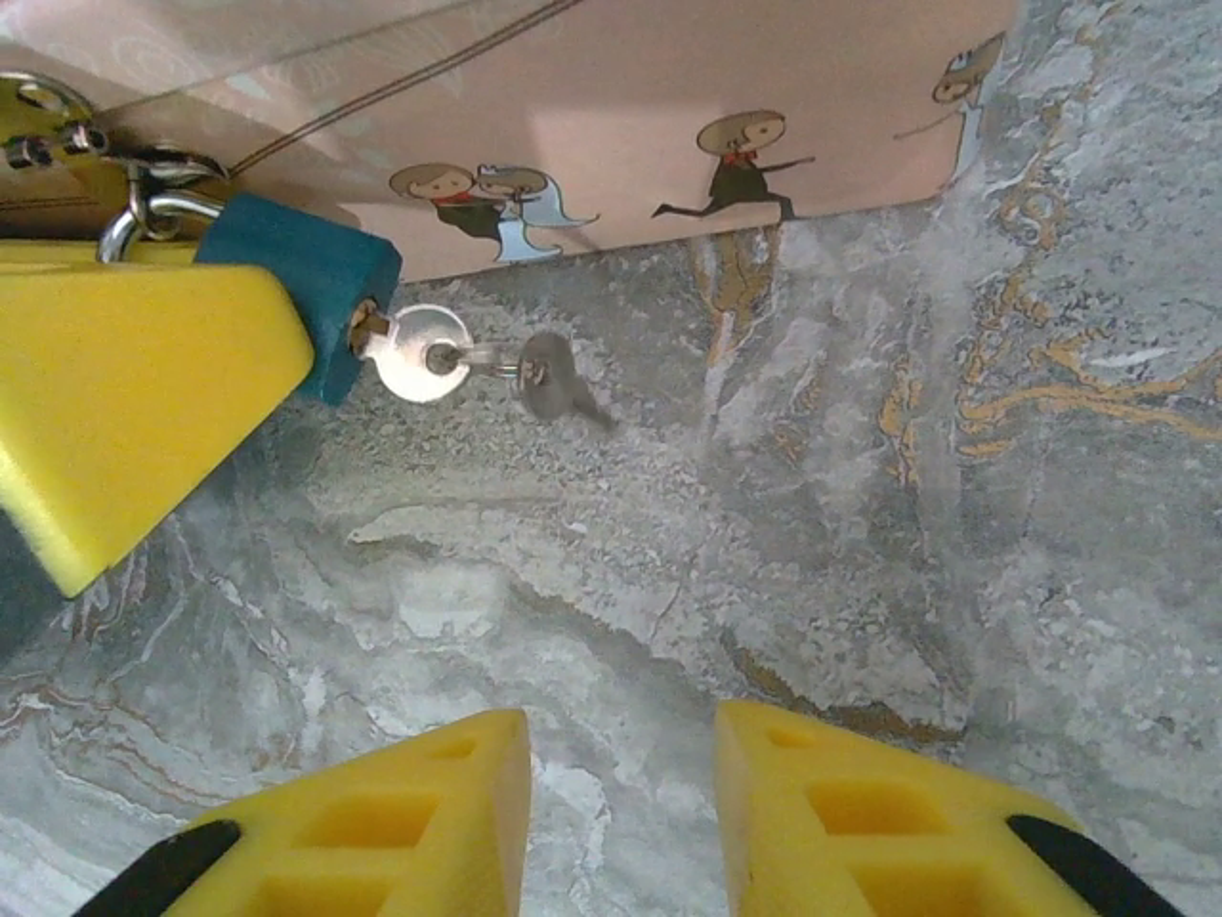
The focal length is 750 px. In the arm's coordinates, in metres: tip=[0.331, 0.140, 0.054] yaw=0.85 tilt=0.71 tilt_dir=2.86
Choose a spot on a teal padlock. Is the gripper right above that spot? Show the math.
Teal padlock: pixel (296, 287)
Where the gripper would land: (697, 701)
Offset right in the picture: about -0.037 m
Offset up in the picture: about 0.059 m
Picture right, in the arm's axes = (cos(yaw), sin(yaw)) = (cos(0.85), sin(0.85)) = (0.660, 0.751)
Picture up, in the arm's axes = (-sin(yaw), cos(yaw)) = (-0.751, 0.660)
Move = offset right * picture right + offset up * picture up = -0.037 * (0.660, 0.751) + 0.059 * (-0.751, 0.660) = (-0.069, 0.011) m
Target = tip + move = (0.331, 0.140) + (-0.069, 0.011) = (0.262, 0.151) m
Distance to move = sqrt((-0.069)^2 + 0.011^2) = 0.070 m
Lined up (within 0.02 m)? 0.070 >= 0.02, so no
